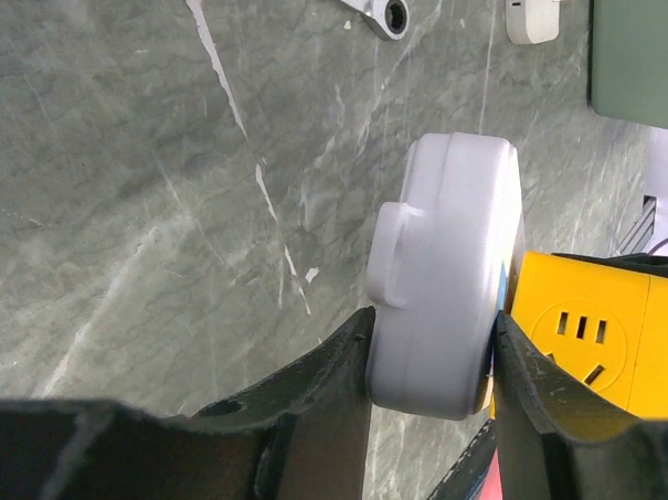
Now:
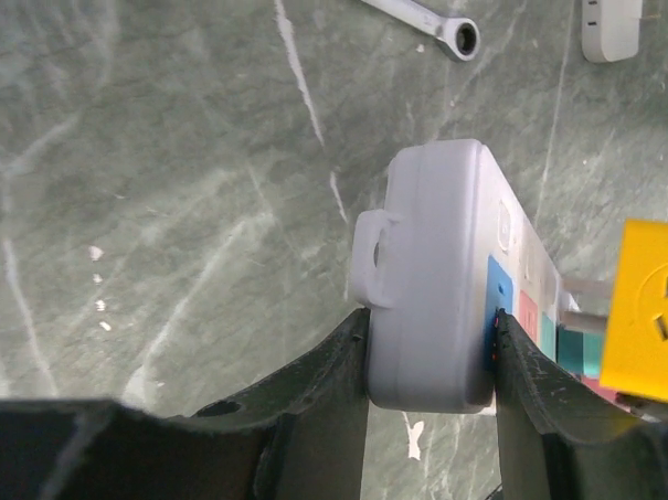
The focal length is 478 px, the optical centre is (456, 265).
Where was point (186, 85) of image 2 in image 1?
[67, 62]
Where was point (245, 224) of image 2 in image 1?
[158, 230]
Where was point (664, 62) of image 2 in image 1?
[578, 45]
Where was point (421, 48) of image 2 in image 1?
[348, 24]
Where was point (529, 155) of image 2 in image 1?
hidden
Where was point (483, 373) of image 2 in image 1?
moved
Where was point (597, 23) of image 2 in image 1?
[522, 4]
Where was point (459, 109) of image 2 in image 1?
[390, 93]
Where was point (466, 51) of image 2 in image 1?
[396, 29]
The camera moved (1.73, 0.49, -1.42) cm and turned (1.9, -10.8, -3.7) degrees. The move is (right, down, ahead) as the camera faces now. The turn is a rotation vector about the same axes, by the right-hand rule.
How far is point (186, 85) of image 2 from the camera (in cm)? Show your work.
Same point in image 1: (67, 62)
Lens distortion: small
Without the rotation = (67, 62) rotated by (-1.9, 10.8, 3.7) degrees = (213, 84)
Parallax in x = 213 - 186 = 27 px
Pixels from centre = 213 - 456 = -243 px
Depth = (focal length * move right - pixels from centre * move ahead) / parallax = (478 * 1.73 - (-243) * (-1.42)) / 27 = (826.94 - 345.06) / 27 = 481.88 / 27 = 17.8 cm
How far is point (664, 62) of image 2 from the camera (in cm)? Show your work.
Same point in image 1: (578, 45)
Lens distortion: small
Without the rotation = (578, 45) rotated by (-1.9, 10.8, 3.7) degrees = (692, 61)
Parallax in x = 692 - 664 = 28 px
Pixels from centre = 692 - 456 = 236 px
Depth = (focal length * move right - pixels from centre * move ahead) / parallax = (478 * 1.73 - 236 * (-1.42)) / 28 = (826.94 - (-335.12)) / 28 = 1162.06 / 28 = 41.5 cm
